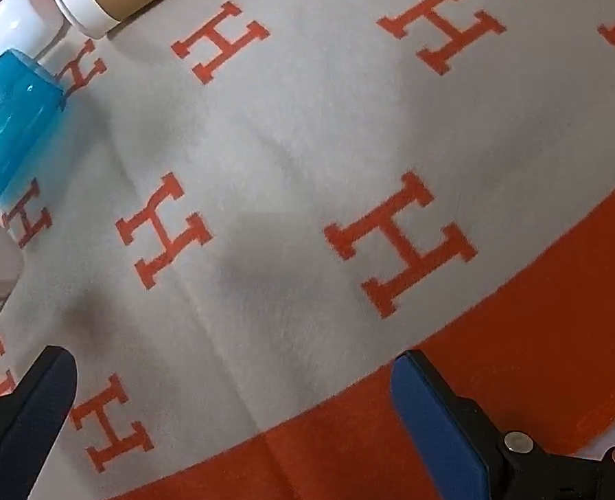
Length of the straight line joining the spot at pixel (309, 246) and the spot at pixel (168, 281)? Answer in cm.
7.4 cm
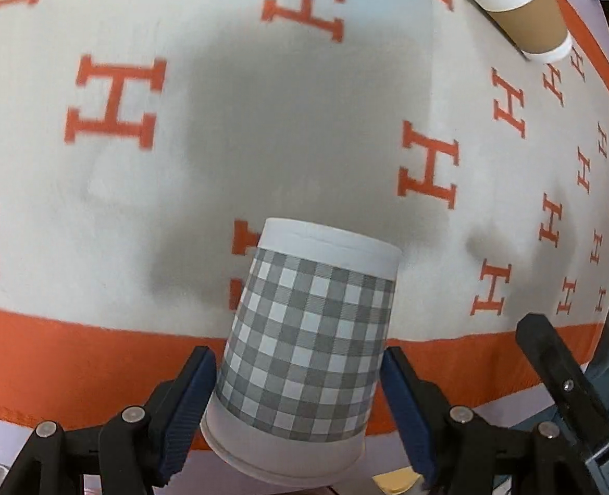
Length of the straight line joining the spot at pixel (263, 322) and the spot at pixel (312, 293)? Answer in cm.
1.9 cm
